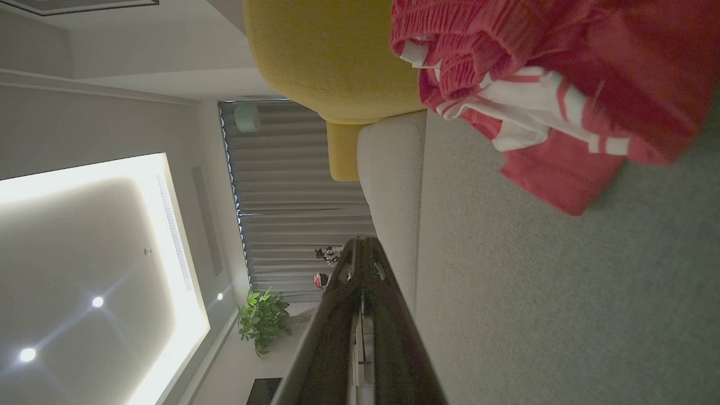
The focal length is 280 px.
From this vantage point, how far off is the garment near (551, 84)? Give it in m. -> 0.10
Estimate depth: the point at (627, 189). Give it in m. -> 0.11
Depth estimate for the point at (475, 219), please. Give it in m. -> 0.24
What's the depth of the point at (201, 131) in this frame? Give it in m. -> 3.55
